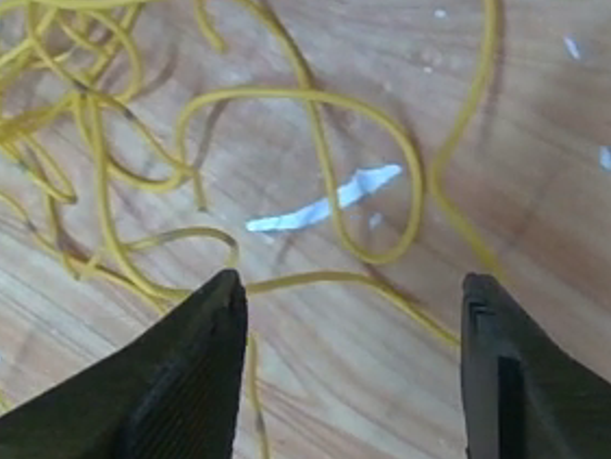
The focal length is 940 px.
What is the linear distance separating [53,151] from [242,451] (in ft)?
0.246

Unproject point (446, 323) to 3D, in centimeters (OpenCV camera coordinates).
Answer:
(2.8, 1.8, 18.5)

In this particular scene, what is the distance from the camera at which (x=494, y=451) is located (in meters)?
0.096

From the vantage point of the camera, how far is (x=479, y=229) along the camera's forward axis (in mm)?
178

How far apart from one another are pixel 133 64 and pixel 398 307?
0.072m

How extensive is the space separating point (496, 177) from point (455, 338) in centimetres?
3.4

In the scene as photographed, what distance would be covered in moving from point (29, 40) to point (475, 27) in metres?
0.091

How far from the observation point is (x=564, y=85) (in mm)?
166

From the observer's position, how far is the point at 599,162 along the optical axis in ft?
0.551

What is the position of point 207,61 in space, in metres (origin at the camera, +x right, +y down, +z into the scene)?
(-0.019, -0.033, 0.185)

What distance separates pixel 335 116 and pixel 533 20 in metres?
0.042

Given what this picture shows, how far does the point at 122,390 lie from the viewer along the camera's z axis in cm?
9.7

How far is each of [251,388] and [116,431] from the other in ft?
0.379

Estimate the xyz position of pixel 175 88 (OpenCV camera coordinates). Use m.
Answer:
(-0.025, -0.028, 0.189)

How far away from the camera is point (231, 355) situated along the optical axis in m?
0.130

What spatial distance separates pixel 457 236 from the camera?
0.179 meters

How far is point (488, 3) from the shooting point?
16.3 cm

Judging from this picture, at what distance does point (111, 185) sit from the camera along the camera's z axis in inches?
7.82
